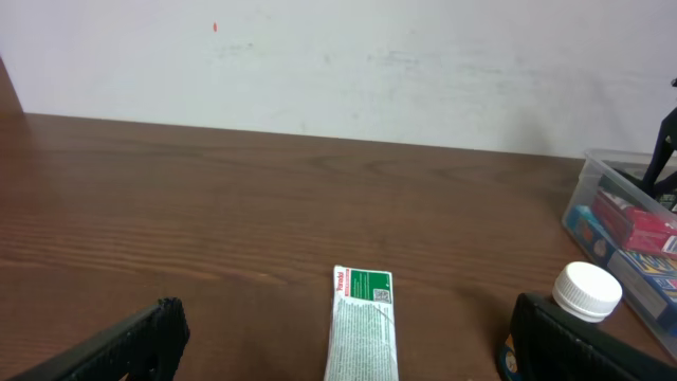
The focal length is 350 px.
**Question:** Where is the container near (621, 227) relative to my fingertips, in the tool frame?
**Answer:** right by 28.3cm, down by 11.1cm and forward by 22.3cm

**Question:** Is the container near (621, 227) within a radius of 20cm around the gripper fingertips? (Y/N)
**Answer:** N

